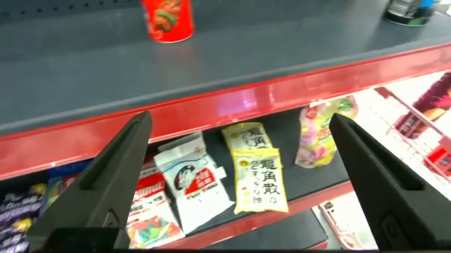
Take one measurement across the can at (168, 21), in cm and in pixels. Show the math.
Real size ≈ 6.6 cm
Endpoints: (145, 21), (193, 21)
Apparent size = 193 - 145 = 48 px
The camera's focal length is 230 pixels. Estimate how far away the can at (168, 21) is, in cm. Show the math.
Distance from the camera = focal length · real size / apparent size = 230 · 6.6 / 48 = 31.6 cm
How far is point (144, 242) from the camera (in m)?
0.526
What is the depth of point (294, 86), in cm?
27.5
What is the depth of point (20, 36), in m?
0.361
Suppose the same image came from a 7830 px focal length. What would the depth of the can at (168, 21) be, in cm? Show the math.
Distance from the camera = focal length · real size / apparent size = 7830 · 6.6 / 48 = 1076.6 cm
